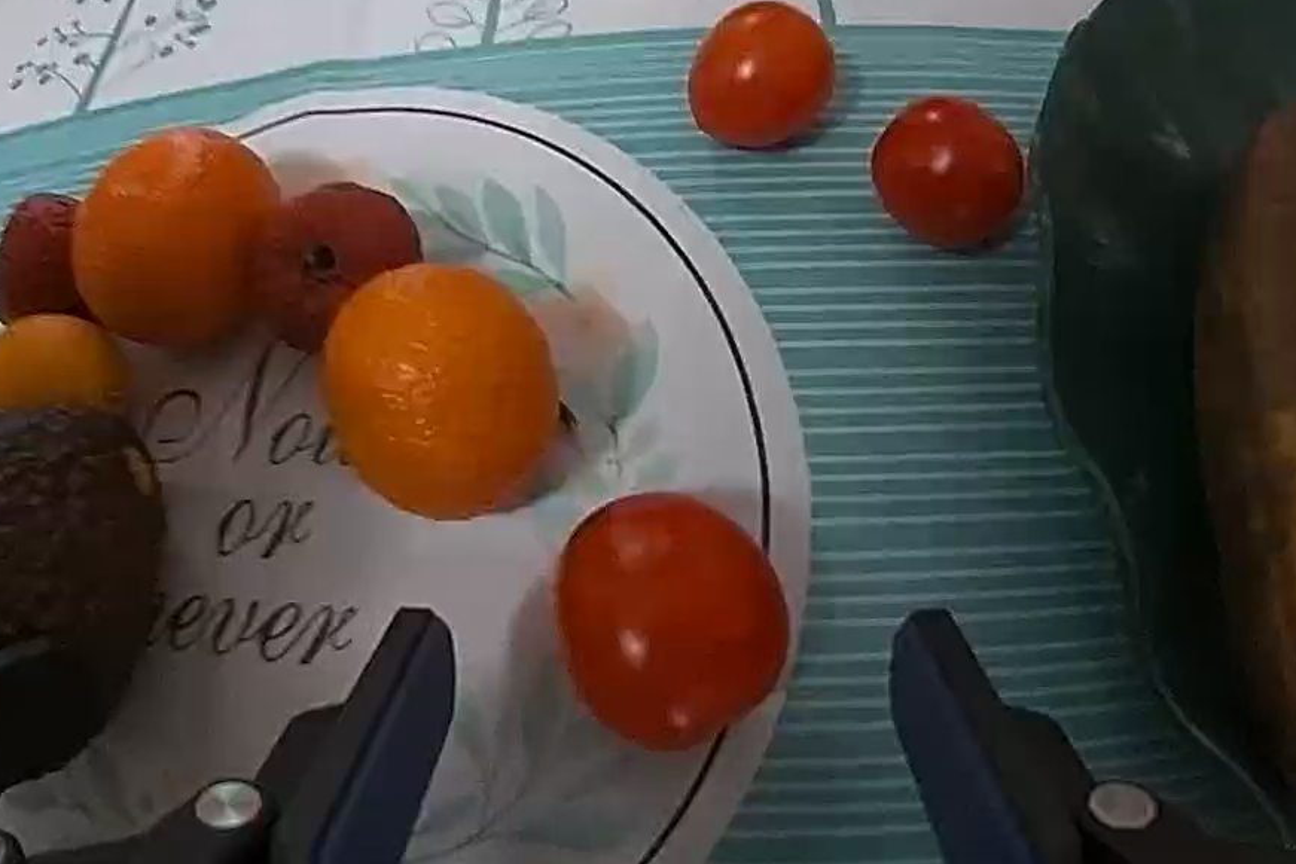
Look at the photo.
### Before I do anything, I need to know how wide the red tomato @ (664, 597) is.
The red tomato @ (664, 597) has a width of 32 mm.

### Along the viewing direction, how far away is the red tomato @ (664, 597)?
Measured from the camera, the red tomato @ (664, 597) is 119 mm away.

